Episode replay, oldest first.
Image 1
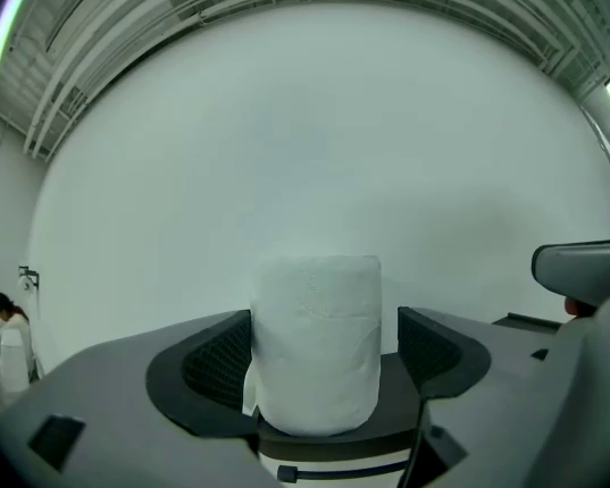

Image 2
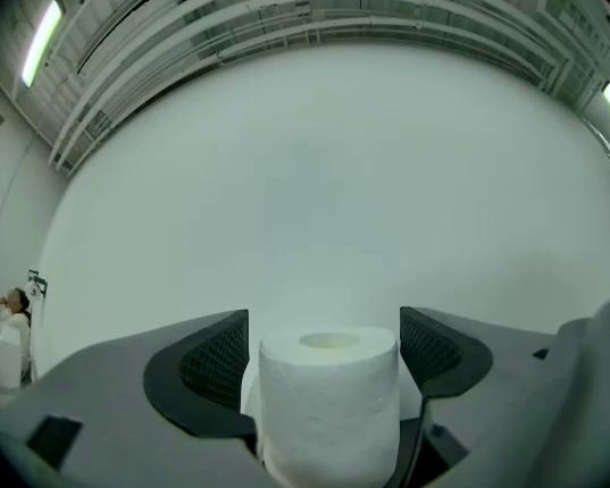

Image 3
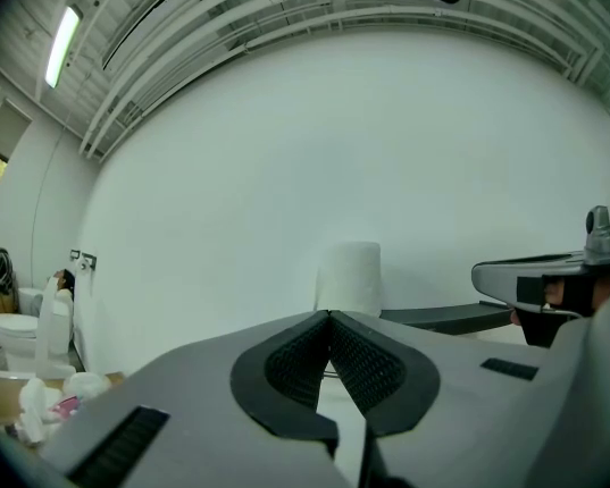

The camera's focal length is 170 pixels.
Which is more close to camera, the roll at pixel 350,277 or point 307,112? The roll at pixel 350,277
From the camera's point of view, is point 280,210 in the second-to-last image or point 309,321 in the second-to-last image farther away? Point 280,210 in the second-to-last image
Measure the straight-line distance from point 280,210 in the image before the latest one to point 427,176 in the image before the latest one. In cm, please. About 23.5 cm
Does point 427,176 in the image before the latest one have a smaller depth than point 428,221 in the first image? No
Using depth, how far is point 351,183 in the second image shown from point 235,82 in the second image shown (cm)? About 72.7 cm
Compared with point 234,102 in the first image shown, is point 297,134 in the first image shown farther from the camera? No
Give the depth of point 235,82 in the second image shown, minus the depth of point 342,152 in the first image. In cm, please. 30.1 cm
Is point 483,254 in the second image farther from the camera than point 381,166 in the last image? No
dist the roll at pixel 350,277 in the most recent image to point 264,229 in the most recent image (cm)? About 24.9 cm
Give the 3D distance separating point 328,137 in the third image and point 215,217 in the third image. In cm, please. About 38.0 cm
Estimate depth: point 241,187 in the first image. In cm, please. About 22.7 cm
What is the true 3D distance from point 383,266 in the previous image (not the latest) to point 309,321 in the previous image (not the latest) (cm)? About 10.6 cm
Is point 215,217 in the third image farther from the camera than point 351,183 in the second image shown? Yes
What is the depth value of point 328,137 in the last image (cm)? About 40.3 cm
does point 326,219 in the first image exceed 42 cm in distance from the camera No
